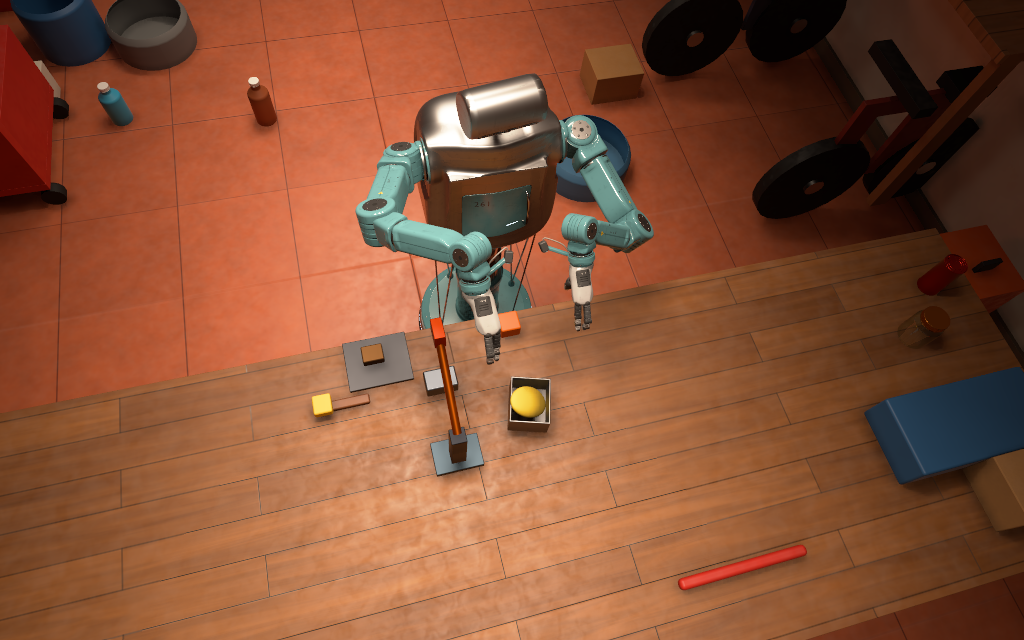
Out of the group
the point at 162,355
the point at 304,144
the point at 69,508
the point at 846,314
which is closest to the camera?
the point at 69,508

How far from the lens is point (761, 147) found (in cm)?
360.3

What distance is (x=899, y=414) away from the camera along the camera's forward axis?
6.097 ft

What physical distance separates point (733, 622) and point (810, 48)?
3.48m

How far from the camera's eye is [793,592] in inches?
68.70

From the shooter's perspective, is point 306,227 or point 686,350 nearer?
point 686,350

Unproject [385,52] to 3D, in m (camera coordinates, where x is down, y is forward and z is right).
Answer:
(-1.457, 3.698, -0.689)

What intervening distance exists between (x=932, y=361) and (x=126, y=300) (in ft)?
10.12

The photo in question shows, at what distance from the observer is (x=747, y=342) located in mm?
2057

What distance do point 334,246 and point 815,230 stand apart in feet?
7.71

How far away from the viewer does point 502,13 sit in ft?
12.81

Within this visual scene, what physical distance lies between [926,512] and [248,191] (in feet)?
9.79

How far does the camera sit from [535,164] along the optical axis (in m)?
1.82

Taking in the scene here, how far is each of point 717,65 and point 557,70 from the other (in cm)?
92.5

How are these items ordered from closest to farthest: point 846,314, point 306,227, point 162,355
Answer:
point 846,314 < point 162,355 < point 306,227

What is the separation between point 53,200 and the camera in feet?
10.13

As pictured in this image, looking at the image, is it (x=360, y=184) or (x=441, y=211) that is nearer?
(x=441, y=211)

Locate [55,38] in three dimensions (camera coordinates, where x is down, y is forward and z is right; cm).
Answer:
(-138.1, 332.9, -223.9)

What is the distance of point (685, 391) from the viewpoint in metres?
1.97

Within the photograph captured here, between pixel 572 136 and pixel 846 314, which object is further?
pixel 846 314

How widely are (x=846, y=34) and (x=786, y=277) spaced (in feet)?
7.63

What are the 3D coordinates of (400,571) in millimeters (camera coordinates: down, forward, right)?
(628, 1695, -278)

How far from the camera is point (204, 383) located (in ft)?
6.14
